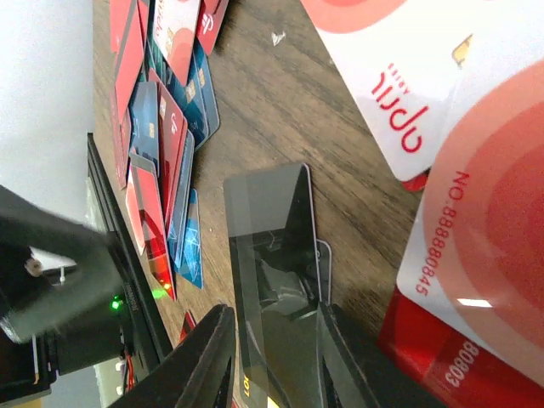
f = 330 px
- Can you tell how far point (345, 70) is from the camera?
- 8.2 cm
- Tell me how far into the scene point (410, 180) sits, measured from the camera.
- 7.2 cm
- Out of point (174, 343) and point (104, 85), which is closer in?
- point (174, 343)
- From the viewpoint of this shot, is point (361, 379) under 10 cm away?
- yes
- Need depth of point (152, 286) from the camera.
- 26.4 cm
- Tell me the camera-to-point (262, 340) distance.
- 13.0 cm
